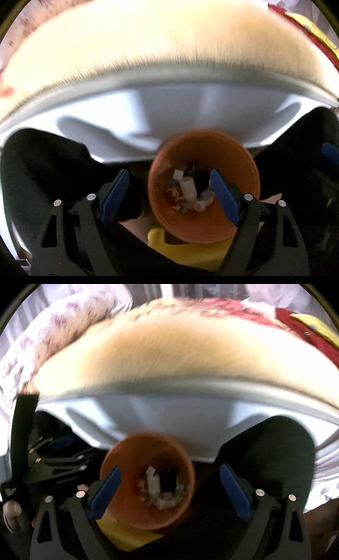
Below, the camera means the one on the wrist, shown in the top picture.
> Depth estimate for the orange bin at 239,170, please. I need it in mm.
286 millimetres
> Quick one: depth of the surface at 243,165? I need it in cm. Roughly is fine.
27 centimetres
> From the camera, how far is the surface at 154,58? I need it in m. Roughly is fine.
0.08 metres
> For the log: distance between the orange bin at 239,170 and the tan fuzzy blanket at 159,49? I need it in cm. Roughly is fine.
31 centimetres
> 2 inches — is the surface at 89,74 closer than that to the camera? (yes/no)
No
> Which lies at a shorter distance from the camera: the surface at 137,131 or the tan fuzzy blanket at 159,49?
The tan fuzzy blanket at 159,49
